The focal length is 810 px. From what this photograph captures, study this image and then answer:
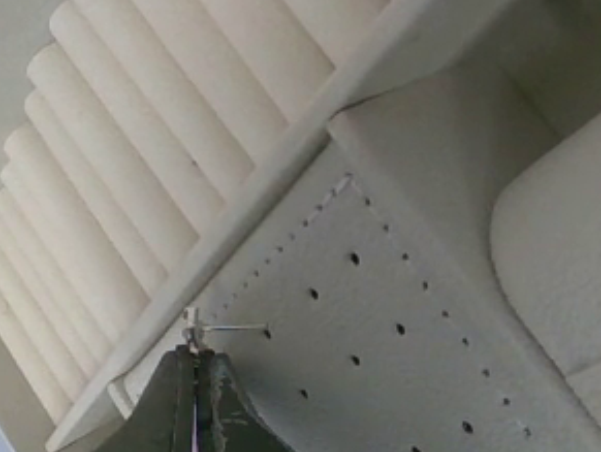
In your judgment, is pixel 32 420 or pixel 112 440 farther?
pixel 32 420

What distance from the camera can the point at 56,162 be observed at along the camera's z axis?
0.600 feet

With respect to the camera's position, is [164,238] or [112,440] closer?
[112,440]

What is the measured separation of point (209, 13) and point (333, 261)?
4.4 centimetres

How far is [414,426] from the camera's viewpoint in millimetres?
120

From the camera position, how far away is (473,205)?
10.9cm

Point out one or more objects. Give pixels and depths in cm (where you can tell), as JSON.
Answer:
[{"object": "ring rolls", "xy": [157, 31]}, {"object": "tiny silvery stud earring", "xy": [205, 323], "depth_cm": 15.1}]

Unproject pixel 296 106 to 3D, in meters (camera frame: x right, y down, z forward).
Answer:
(-0.001, -0.018, 0.122)

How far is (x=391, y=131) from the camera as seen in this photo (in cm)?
10.9

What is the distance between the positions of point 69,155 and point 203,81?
2.16 inches

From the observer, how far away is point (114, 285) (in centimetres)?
18.3

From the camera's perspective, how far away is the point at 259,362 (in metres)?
0.143

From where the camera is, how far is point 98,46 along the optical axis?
15.4 centimetres

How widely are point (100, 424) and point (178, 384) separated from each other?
114 mm

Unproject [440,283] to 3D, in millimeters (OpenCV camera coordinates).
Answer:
(18, 8, 107)

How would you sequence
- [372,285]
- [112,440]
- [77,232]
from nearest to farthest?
[112,440] < [372,285] < [77,232]

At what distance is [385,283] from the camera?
11.5 centimetres

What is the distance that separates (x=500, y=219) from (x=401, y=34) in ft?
0.087
